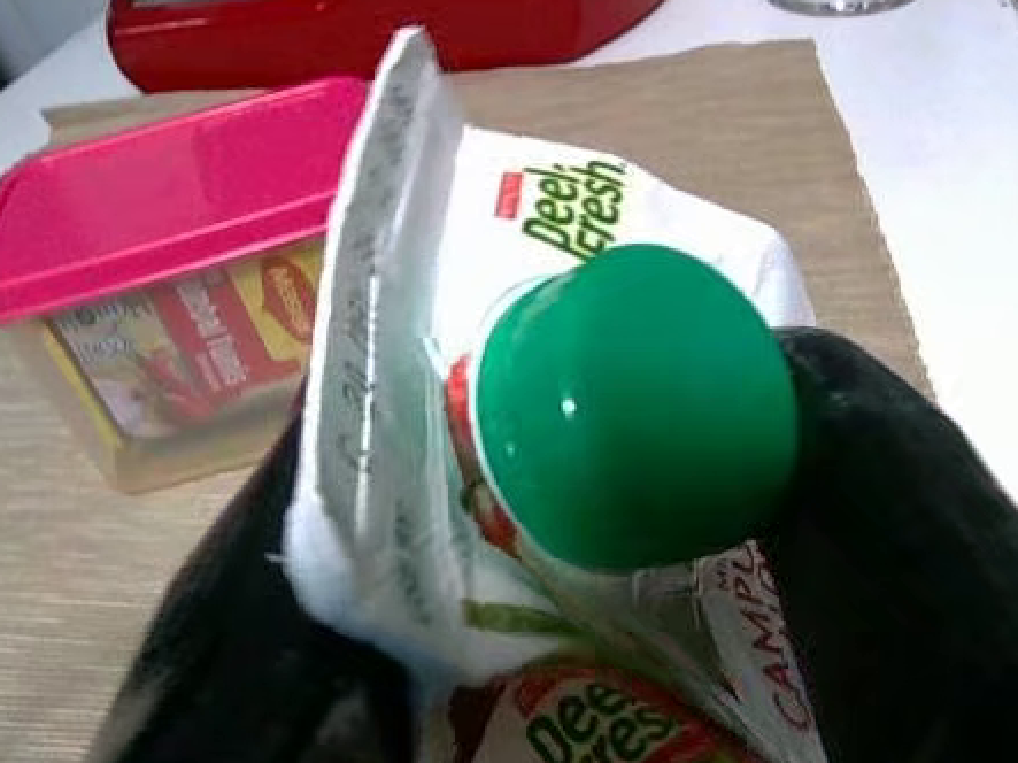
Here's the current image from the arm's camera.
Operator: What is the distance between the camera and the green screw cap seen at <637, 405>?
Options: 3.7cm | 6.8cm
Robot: 6.8cm
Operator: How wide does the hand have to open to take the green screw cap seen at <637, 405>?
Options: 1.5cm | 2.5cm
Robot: 2.5cm
